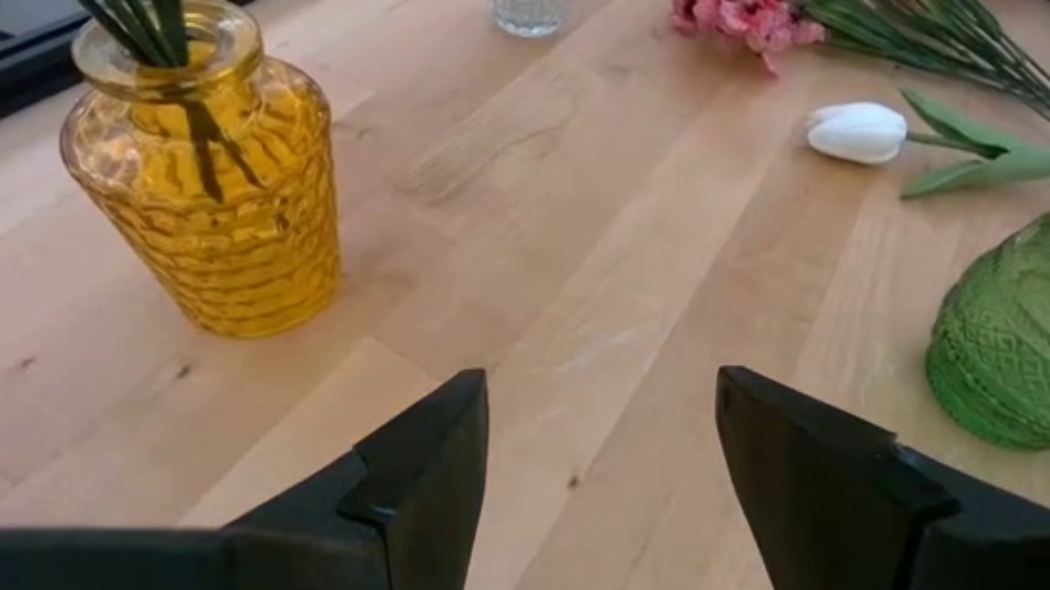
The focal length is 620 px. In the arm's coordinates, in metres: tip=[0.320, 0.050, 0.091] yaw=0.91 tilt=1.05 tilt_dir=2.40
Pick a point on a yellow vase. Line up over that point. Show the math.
Yellow vase: at (196, 143)
Going straight down, the gripper lands at: (527, 567)
Offset right in the image ~ -0.099 m
Offset up in the image ~ 0.079 m
Image right, in the arm's axes = (cos(yaw), sin(yaw)) = (cos(0.91), sin(0.91)) = (0.614, 0.790)
Image up, in the arm's axes = (-sin(yaw), cos(yaw)) = (-0.790, 0.614)
Move = offset right * image right + offset up * image up = -0.099 * (0.614, 0.790) + 0.079 * (-0.790, 0.614) = (-0.123, -0.030) m
Goal = tip + move = (0.320, 0.050) + (-0.123, -0.030) = (0.197, 0.020) m
Length of the move = sqrt((-0.123)**2 + (-0.030)**2) = 0.127 m
Lined up already (within 0.02 m)? 0.127 >= 0.02, so no
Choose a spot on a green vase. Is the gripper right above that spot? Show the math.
Green vase: at (1037, 347)
Going straight down, the gripper lands at: (527, 567)
Offset right in the image ~ 0.153 m
Offset up in the image ~ 0.056 m
Image right, in the arm's axes = (cos(yaw), sin(yaw)) = (cos(0.91), sin(0.91)) = (0.614, 0.790)
Image up, in the arm's axes = (-sin(yaw), cos(yaw)) = (-0.790, 0.614)
Move = offset right * image right + offset up * image up = 0.153 * (0.614, 0.790) + 0.056 * (-0.790, 0.614) = (0.050, 0.155) m
Goal = tip + move = (0.320, 0.050) + (0.050, 0.155) = (0.370, 0.205) m
Length of the move = sqrt(0.050**2 + 0.155**2) = 0.163 m
Lined up (within 0.02 m)? 0.163 >= 0.02, so no
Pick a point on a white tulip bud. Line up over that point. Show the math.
White tulip bud: at (855, 130)
Going straight down, the gripper lands at: (527, 567)
Offset right in the image ~ 0.157 m
Offset up in the image ~ 0.205 m
Image right, in the arm's axes = (cos(yaw), sin(yaw)) = (cos(0.91), sin(0.91)) = (0.614, 0.790)
Image up, in the arm's axes = (-sin(yaw), cos(yaw)) = (-0.790, 0.614)
Move = offset right * image right + offset up * image up = 0.157 * (0.614, 0.790) + 0.205 * (-0.790, 0.614) = (-0.066, 0.250) m
Goal = tip + move = (0.320, 0.050) + (-0.066, 0.250) = (0.254, 0.300) m
Length of the move = sqrt((-0.066)**2 + 0.250**2) = 0.259 m
Lined up already (within 0.02 m)? 0.259 >= 0.02, so no
